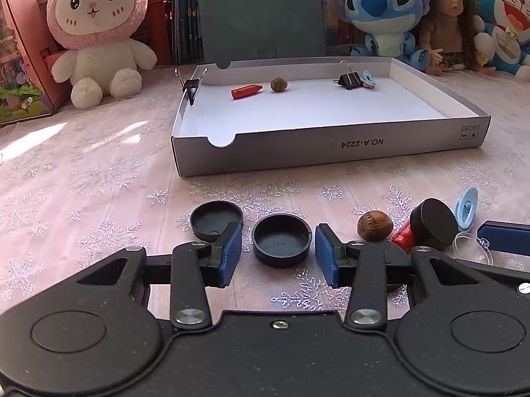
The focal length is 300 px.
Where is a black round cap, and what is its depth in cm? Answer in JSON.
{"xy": [281, 240], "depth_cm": 16.5}
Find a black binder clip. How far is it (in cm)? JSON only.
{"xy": [349, 79], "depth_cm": 39.9}
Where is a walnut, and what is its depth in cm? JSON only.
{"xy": [374, 225], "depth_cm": 16.5}
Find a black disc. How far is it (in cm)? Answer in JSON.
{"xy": [435, 228], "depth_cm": 15.6}
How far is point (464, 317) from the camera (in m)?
0.052
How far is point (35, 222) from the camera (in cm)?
17.3
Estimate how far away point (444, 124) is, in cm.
24.3
